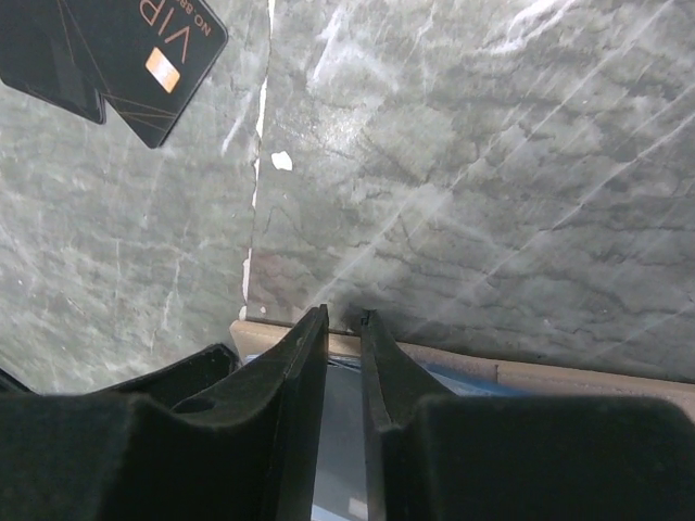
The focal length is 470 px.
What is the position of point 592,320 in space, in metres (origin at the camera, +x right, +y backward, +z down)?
(0.062, -0.118, 0.015)

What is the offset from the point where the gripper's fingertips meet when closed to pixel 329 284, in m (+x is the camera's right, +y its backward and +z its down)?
(-0.004, -0.006, -0.010)

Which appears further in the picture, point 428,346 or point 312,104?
point 428,346

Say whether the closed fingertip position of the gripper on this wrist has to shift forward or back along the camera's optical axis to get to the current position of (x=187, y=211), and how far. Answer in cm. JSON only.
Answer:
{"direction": "forward", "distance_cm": 2.2}

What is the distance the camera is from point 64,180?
0.651 feet

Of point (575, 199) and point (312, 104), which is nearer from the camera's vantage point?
point (575, 199)

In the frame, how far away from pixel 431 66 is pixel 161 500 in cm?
10.1

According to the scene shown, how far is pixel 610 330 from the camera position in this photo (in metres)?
0.117

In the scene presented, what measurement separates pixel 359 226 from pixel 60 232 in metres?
0.159

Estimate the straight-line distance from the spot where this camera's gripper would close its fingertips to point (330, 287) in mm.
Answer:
12

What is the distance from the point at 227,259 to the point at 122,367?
0.415ft

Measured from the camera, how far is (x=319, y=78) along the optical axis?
0.122 metres

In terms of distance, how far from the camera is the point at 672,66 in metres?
0.087

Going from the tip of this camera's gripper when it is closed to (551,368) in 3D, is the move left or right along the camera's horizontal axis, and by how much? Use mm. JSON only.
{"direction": "right", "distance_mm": 58}

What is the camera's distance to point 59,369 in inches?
11.80

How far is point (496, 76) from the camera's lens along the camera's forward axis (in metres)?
0.102

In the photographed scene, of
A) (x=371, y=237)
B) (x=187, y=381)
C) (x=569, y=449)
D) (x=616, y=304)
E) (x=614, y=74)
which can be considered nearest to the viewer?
(x=569, y=449)

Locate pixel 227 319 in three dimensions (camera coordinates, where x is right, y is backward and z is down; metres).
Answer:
(-0.048, -0.190, 0.024)

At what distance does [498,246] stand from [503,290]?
0.042 feet

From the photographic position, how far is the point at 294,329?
0.122 metres

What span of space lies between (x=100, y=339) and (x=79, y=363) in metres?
0.043

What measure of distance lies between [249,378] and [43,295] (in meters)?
0.226

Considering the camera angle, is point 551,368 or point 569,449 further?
point 551,368

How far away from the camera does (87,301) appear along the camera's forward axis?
239mm

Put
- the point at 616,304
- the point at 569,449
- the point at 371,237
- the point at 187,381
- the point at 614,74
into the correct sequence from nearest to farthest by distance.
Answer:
the point at 569,449
the point at 614,74
the point at 616,304
the point at 371,237
the point at 187,381

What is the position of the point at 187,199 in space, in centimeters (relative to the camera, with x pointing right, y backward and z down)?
(-5.7, -16.8, -2.2)

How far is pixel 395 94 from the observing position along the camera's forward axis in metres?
0.115
